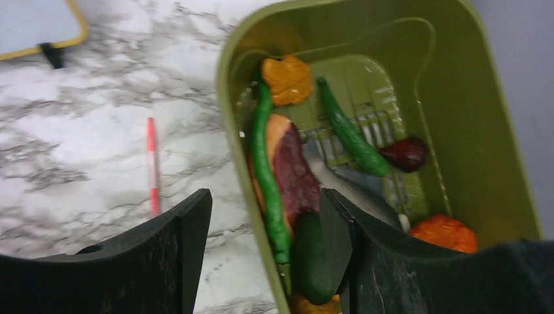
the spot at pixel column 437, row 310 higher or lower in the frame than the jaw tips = lower
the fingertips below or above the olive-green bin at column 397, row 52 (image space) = below
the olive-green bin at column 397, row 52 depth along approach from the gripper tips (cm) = 26.4
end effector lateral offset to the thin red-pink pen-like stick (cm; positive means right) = -15.6
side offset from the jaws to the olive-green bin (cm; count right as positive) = 16.7
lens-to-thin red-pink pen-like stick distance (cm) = 36.9
